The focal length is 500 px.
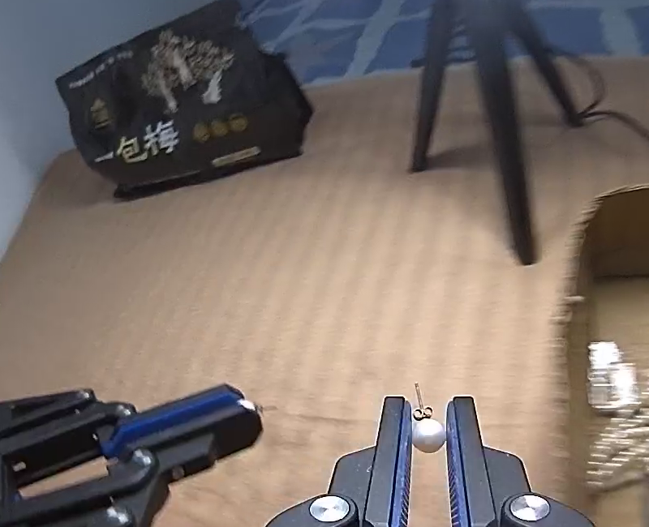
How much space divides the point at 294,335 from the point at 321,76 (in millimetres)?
337

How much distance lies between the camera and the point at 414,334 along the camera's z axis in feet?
0.888

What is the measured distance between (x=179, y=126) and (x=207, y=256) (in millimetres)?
127

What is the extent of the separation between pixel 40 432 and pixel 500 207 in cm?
28.3

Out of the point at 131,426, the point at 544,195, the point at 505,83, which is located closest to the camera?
the point at 131,426

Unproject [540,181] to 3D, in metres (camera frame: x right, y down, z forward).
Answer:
(0.141, -0.056, 0.304)

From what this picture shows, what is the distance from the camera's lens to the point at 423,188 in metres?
0.341

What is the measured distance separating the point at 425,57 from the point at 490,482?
0.851ft

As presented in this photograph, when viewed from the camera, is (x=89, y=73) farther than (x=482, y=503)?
Yes

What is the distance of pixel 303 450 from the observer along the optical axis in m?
0.254

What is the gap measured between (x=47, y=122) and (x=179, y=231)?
0.412 m

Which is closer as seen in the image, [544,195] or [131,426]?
[131,426]

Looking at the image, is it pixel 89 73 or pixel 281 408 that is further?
pixel 89 73

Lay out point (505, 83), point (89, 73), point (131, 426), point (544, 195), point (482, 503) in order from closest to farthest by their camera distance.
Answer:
1. point (482, 503)
2. point (131, 426)
3. point (505, 83)
4. point (544, 195)
5. point (89, 73)

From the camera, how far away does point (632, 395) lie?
0.189 m

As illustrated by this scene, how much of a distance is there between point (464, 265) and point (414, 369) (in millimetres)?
72

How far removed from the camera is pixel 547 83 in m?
0.297

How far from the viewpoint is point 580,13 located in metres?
0.444

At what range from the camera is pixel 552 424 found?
0.206 m

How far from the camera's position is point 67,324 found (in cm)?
42.1

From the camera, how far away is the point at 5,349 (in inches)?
17.70

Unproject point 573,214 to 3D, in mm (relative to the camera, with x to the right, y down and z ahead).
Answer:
(151, -32, 277)

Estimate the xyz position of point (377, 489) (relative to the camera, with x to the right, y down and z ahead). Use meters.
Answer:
(0.008, 0.040, 0.083)
